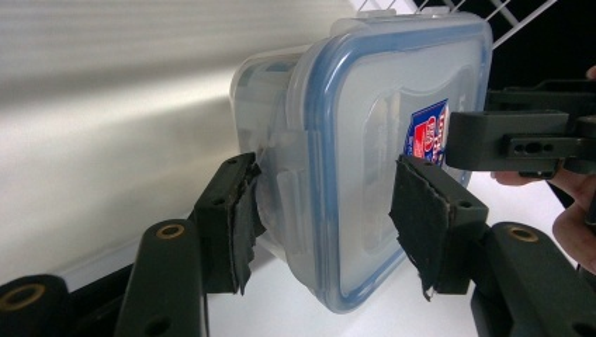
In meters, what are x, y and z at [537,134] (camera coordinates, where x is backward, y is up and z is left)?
(-0.097, 0.011, -0.077)

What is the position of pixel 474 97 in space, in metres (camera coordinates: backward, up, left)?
(-0.158, 0.037, -0.093)

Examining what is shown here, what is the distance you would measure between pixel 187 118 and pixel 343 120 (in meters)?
0.12

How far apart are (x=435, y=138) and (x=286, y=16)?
0.638 ft

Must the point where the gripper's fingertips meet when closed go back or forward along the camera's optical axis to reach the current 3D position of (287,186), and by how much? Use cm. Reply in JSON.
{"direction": "back", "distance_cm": 2.0}

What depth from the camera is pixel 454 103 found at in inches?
5.57

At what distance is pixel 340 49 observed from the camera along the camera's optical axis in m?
0.08

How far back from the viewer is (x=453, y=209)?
0.07 metres

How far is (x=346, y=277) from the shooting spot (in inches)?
4.56

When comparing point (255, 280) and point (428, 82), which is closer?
point (428, 82)

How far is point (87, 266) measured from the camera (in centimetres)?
13.4

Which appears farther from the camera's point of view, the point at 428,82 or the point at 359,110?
the point at 428,82

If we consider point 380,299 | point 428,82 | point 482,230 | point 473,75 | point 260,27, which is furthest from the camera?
point 260,27

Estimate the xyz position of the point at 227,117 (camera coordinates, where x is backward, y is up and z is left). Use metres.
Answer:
(-0.193, 0.032, 0.044)

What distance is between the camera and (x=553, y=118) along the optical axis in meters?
0.10

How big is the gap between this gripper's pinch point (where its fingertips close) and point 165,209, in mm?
87

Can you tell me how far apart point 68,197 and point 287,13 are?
0.746 ft

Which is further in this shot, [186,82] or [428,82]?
[186,82]

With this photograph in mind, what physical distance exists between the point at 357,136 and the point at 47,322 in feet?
0.26

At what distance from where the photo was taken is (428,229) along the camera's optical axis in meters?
0.08

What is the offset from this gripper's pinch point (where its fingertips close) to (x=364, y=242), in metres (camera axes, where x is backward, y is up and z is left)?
(-0.007, -0.023, -0.016)

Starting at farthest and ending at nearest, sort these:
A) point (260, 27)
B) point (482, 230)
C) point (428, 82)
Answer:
1. point (260, 27)
2. point (428, 82)
3. point (482, 230)

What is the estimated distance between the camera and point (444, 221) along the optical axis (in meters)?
0.07

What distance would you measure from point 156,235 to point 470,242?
73 mm

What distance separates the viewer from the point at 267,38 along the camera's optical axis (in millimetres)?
245

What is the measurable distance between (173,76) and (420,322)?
234 mm

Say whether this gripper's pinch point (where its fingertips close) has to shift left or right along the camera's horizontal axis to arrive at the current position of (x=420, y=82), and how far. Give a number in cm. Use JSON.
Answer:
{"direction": "right", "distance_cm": 3.4}
